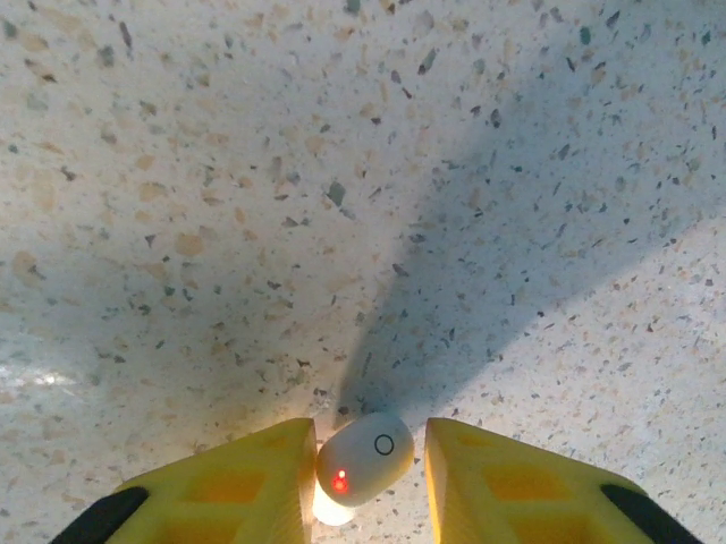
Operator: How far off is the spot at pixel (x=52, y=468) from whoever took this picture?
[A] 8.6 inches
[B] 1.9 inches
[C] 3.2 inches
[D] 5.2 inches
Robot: [C]
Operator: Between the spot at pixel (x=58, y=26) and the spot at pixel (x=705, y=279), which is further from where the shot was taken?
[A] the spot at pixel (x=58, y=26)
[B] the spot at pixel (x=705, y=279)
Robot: [B]
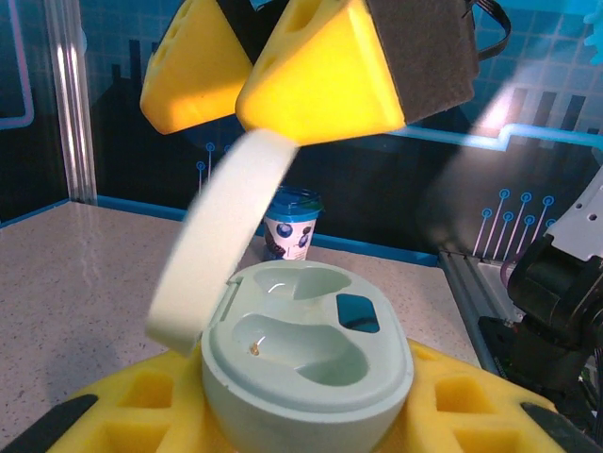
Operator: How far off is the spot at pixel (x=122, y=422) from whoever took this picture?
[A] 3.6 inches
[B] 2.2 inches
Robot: [B]
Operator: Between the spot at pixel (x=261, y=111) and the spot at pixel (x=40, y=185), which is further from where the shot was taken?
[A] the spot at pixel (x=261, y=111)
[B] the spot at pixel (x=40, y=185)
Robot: [B]
